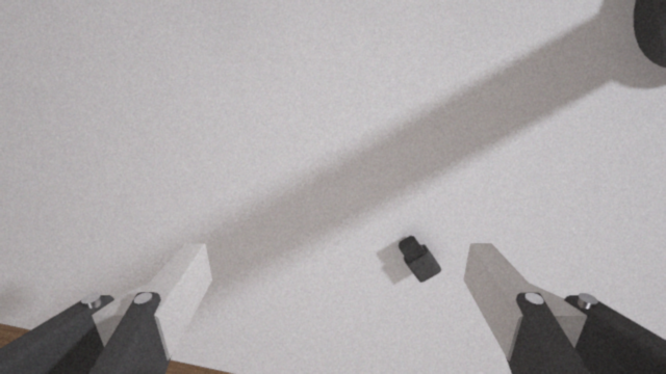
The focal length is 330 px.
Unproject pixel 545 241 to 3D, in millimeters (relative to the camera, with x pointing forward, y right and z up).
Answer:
(266, 172, -44)

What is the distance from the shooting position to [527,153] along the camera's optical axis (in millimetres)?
236

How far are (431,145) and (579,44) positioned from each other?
4.29 inches

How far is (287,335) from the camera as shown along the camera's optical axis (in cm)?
29.2

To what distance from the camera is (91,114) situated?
0.211 metres

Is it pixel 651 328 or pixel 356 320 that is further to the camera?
pixel 651 328

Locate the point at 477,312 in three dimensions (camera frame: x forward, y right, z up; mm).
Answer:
(292, 128, -112)

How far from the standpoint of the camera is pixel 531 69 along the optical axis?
0.698 ft

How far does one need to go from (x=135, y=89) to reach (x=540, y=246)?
319 millimetres

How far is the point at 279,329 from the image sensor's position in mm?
289

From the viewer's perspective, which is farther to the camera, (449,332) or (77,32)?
(449,332)

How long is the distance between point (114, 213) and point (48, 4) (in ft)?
0.438

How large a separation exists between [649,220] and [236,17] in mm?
342

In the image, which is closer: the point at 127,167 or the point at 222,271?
the point at 127,167

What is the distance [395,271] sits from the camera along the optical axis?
0.889 ft

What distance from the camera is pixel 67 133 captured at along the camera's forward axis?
0.215 metres

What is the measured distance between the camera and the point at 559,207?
0.834ft
